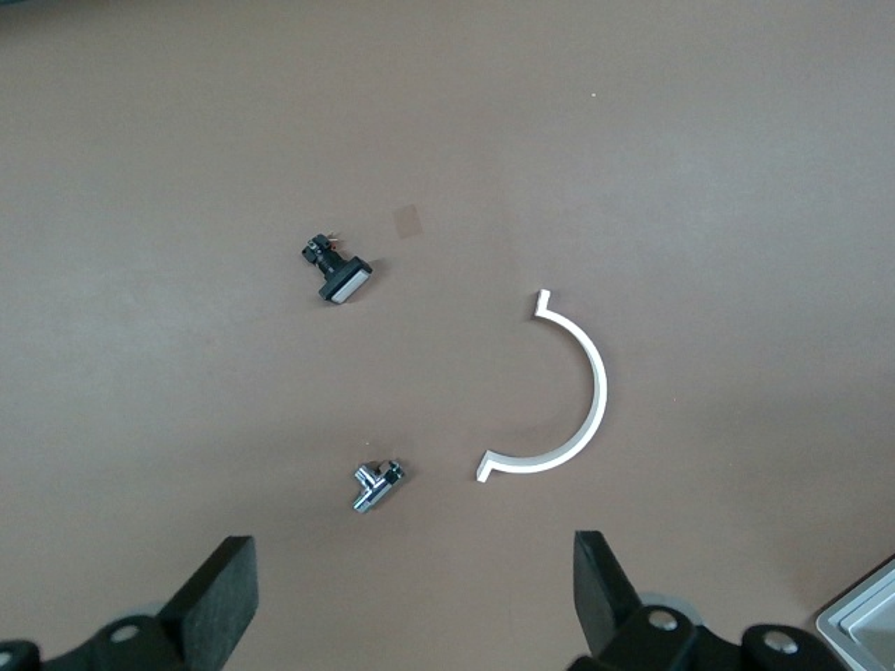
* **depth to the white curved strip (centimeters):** 53
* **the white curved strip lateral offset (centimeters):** 5 right
